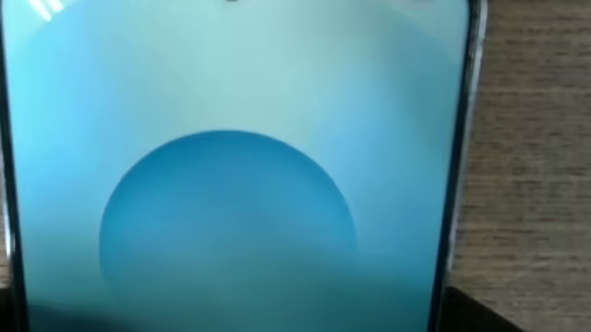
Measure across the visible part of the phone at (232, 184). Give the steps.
True span ≈ 6.8 cm
Opposite edges: (2, 184), (459, 184)
Span in the image = 459 - 2 = 457 px
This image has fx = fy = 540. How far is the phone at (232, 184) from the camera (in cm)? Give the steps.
Depth = focal length * true span / span in the image = 540 * 6.8 / 457 = 8.0 cm
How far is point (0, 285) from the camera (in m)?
0.10
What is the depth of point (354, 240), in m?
0.08
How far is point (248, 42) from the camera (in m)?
0.07
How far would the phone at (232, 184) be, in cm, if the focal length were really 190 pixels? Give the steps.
Depth = focal length * true span / span in the image = 190 * 6.8 / 457 = 2.8 cm
